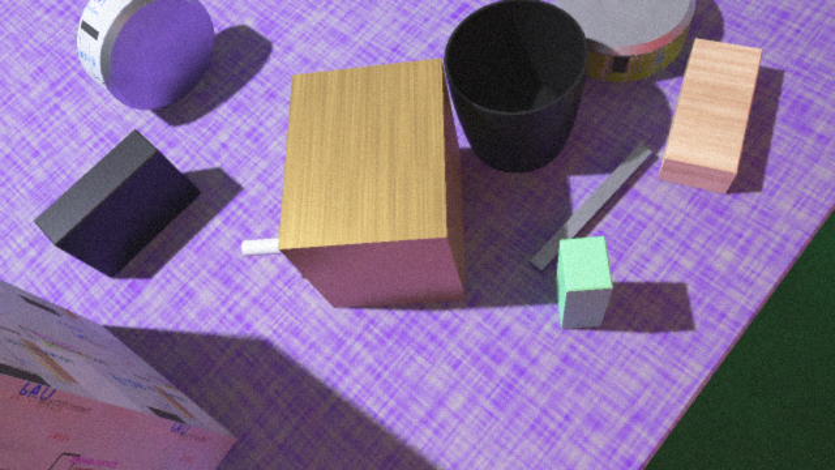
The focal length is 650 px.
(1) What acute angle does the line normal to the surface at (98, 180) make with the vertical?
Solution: 0 deg.
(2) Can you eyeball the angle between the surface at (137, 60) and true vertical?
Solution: 0 deg.
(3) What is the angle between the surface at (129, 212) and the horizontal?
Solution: 90 deg.
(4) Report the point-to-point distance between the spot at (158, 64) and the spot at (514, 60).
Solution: 23.4 centimeters.
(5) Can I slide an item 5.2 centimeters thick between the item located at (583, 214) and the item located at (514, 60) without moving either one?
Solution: Nope.
